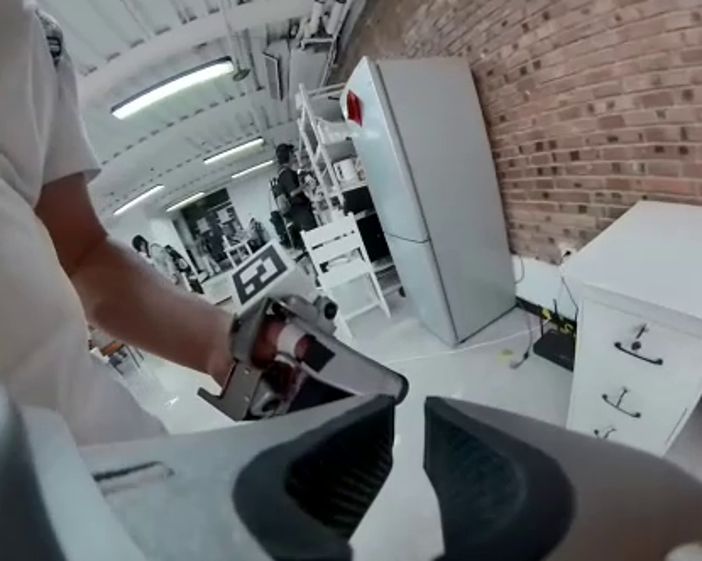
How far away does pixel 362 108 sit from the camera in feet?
3.546

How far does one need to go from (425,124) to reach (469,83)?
0.368 meters

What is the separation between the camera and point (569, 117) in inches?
25.98

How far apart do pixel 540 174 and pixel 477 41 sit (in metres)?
0.766

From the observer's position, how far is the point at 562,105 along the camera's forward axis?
66.2 centimetres

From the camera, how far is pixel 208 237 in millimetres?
5025

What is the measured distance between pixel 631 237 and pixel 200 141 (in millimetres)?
5877

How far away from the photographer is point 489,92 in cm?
97.3

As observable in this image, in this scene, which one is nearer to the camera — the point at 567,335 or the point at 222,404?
the point at 222,404

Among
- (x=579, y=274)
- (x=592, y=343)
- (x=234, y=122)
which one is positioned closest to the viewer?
(x=579, y=274)

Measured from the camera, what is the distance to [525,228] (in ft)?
3.895

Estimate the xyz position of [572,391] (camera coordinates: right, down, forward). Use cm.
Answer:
(64.8, 35.5, 55.6)

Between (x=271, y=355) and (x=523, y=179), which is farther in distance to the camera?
(x=523, y=179)

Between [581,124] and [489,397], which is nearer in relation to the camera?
[581,124]

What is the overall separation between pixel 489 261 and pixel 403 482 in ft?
3.875

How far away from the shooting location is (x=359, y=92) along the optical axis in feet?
3.394

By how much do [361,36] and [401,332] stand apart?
8.670 ft

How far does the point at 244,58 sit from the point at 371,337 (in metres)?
3.326

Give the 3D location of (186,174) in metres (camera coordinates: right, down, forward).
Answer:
(-3.487, -2.104, 4.826)

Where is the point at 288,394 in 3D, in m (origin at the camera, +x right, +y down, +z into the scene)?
(-0.059, 0.103, 0.226)

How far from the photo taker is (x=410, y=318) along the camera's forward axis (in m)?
1.896

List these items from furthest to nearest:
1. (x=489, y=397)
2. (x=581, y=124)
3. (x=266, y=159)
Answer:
(x=266, y=159) → (x=489, y=397) → (x=581, y=124)

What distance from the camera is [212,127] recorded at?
3.961 m
